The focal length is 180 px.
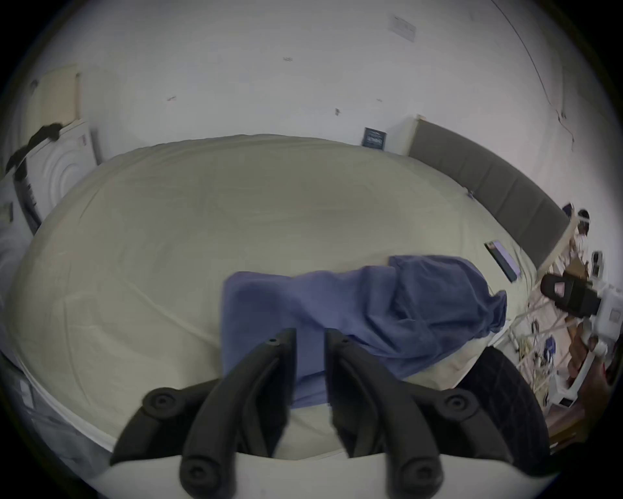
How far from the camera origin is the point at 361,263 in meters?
0.283

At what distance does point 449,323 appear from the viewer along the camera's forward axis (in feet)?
0.623

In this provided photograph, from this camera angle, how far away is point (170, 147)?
61.5cm

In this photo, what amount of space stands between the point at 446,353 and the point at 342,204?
1.129 ft

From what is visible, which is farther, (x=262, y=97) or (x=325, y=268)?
(x=262, y=97)

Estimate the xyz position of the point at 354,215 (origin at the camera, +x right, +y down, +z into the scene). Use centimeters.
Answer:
(9.0, -7.3, 37.5)

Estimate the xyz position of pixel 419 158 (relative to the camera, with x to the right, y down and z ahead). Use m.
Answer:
(0.730, -0.626, 1.021)

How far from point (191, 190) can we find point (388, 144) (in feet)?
4.308

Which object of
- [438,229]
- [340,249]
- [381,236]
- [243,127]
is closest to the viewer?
[340,249]

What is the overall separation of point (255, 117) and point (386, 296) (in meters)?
1.090

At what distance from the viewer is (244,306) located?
0.167 metres

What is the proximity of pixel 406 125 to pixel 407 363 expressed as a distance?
1.482 meters

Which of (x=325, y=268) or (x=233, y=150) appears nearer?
(x=325, y=268)

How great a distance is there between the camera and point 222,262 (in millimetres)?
238

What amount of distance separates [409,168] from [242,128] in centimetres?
93.4

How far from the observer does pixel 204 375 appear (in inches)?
5.36

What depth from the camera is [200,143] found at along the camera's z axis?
2.130 ft

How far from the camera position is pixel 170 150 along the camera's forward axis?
56.7cm

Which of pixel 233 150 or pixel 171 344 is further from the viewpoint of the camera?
pixel 233 150

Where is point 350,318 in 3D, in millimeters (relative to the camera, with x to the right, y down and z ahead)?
(42, 73, 187)

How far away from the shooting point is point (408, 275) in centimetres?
23.5

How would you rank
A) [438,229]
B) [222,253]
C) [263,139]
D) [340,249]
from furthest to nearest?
1. [263,139]
2. [438,229]
3. [340,249]
4. [222,253]

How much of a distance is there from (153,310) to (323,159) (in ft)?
2.135
